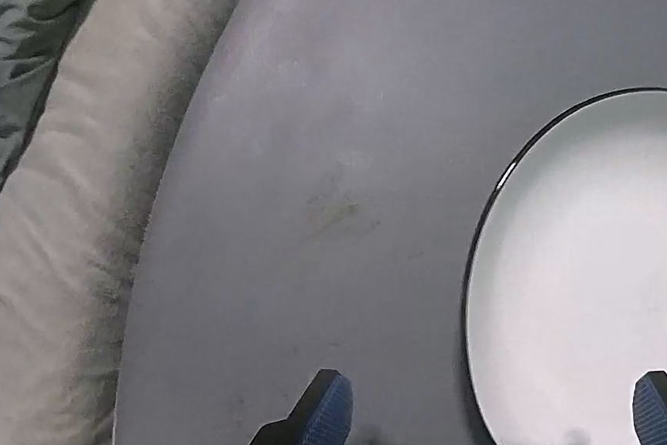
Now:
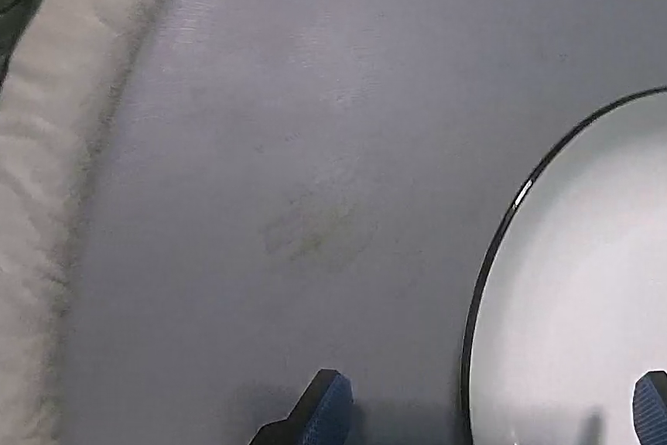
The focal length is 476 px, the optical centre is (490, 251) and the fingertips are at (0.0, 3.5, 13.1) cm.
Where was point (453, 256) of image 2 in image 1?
[447, 242]
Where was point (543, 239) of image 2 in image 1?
[523, 218]
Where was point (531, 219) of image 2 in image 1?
[512, 200]
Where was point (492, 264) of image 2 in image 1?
[479, 243]
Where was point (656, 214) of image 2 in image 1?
[626, 199]
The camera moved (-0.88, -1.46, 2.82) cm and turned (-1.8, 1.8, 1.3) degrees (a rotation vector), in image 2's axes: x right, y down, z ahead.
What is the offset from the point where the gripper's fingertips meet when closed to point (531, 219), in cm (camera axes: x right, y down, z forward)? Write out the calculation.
In image 1: (512, 200)
Lens distortion: small
Corrected for the turn = (512, 200) rotated by (1.8, -1.8, -1.3) degrees = (496, 185)
Shift in x = 496 - 531 = -35 px
Pixels from centre = 496 - 490 = 6 px
Depth = (focal length · move right - pixels from centre · move ahead) / shift = (476 · (-0.88) - 6 · 2.82) / (-35) = (-418.88 - 16.92) / (-35) = -435.8 / (-35) = 12.5 cm
Right of the camera = (x - centre x) · depth / focal length = (531 - 490) · 12.5 / 476 = 1.1 cm
Down from the camera = (y - centre y) · depth / focal length = (219 - 251) · 12.5 / 476 = -0.8 cm
Offset = (right, down, depth) - fingertips = (1.1, -0.8, 12.5) - (0.0, 3.5, 13.1) = (1.1, -4.3, -0.6) cm
Between the fingers? no
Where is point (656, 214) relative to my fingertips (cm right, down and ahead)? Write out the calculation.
In image 1: (626, 199)
Lens distortion: small
Corrected for the turn = (626, 199) rotated by (1.8, -1.8, -1.3) degrees = (609, 181)
Shift in x = 609 - 656 = -47 px
Pixels from centre = 609 - 490 = 119 px
Depth = (focal length · move right - pixels from centre · move ahead) / shift = (476 · (-0.88) - 119 · 2.82) / (-47) = (-418.88 - 335.58) / (-47) = -754.46 / (-47) = 16.1 cm
Right of the camera ≈ 5.9 cm
Down from the camera ≈ -1.3 cm
Offset = (right, down, depth) - fingertips = (5.9, -1.3, 16.1) - (0.0, 3.5, 13.1) = (5.9, -4.8, 3.0) cm
Between the fingers? no
